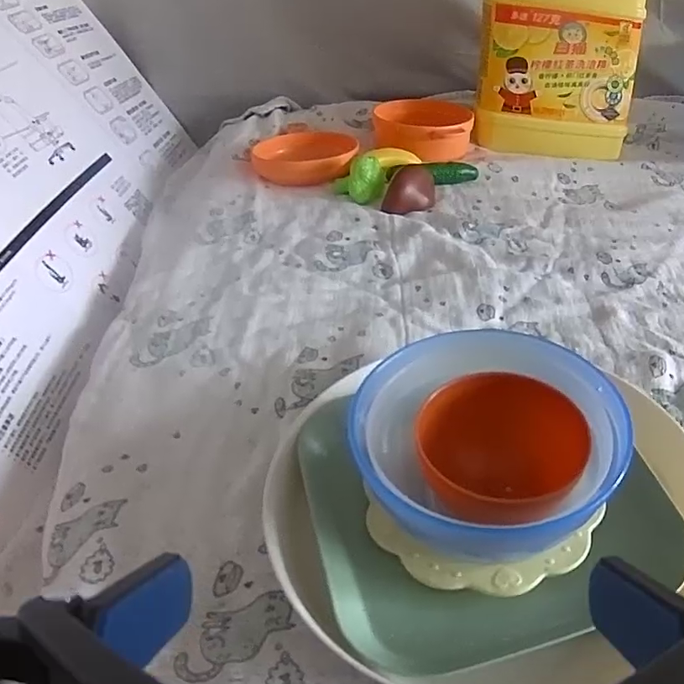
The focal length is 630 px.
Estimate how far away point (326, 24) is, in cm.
60.3
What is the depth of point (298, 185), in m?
0.487
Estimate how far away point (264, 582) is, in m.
0.238
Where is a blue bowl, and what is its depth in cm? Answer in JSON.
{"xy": [498, 525], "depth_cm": 20.5}
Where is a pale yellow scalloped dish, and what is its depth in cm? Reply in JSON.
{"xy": [489, 575], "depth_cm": 22.0}
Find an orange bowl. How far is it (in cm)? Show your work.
Pixel: (503, 448)
Opposite edges: (415, 448), (592, 448)
Apparent size = 592 − 415 = 177 px
Actual size ≈ 6.6 cm
Distance = focal length × actual size ÷ apparent size = 630 × 6.6 ÷ 177 = 23.5 cm
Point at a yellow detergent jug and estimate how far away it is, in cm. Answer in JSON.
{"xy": [558, 54], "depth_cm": 47.6}
